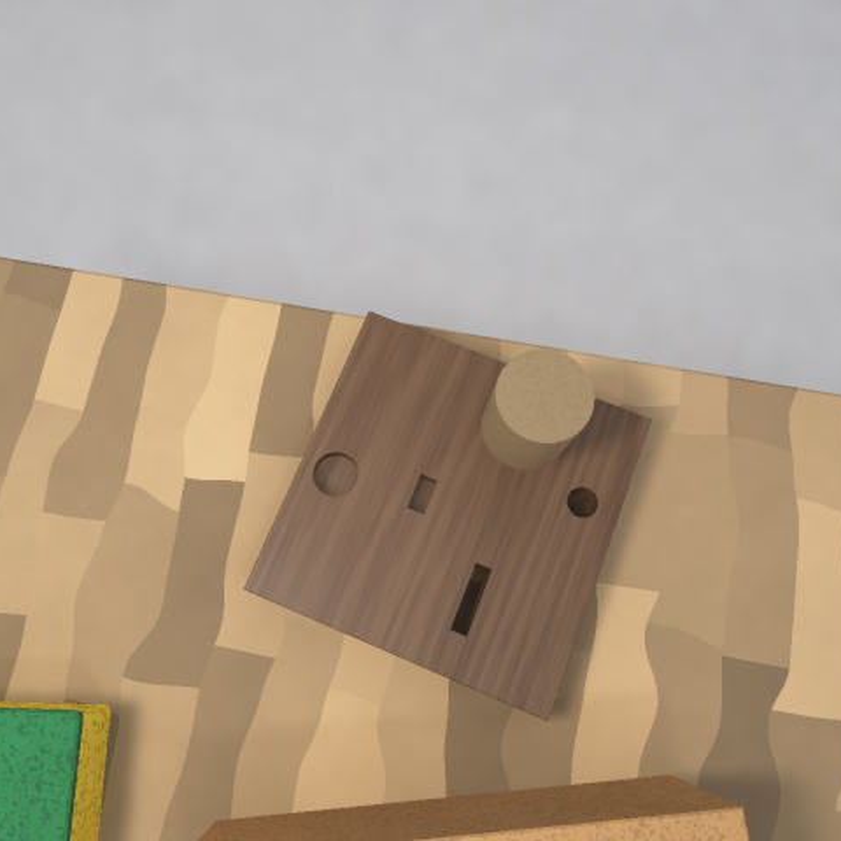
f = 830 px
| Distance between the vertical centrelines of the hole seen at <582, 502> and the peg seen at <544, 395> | 1.6 inches |
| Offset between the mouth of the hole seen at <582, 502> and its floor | 0.7 inches |
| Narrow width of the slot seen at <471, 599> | 0.3 inches |
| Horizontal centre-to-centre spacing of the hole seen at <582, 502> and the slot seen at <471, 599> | 2.5 inches |
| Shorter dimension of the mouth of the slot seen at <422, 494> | 0.3 inches |
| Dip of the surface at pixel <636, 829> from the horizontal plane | 2° |
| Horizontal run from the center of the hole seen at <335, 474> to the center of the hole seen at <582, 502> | 4.2 inches |
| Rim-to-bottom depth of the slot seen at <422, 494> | 0.3 inches |
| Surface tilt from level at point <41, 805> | 0° |
